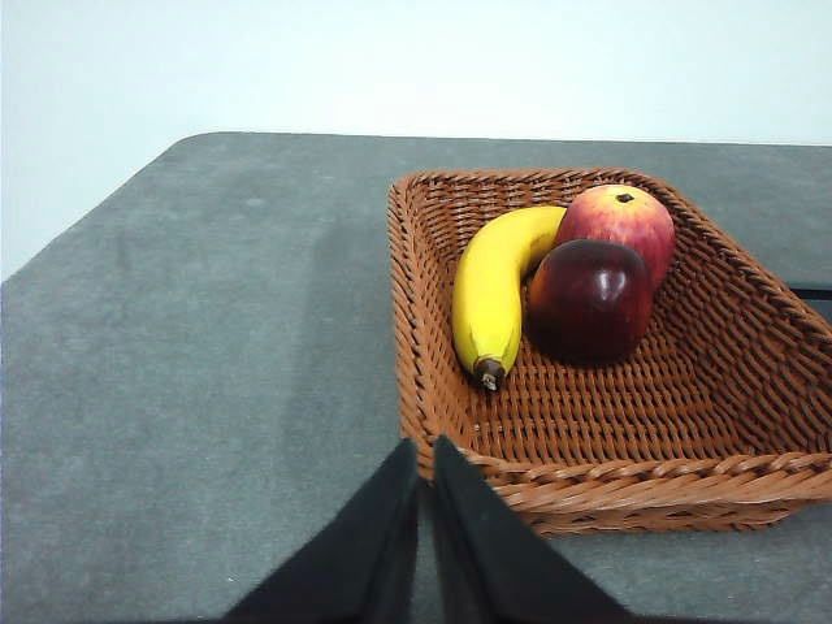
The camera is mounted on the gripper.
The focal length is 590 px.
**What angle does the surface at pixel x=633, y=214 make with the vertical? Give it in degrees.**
66

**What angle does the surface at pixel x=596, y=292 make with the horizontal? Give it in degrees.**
52

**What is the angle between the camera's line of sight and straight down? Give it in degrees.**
57

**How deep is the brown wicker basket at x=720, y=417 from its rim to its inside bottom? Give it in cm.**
5.1

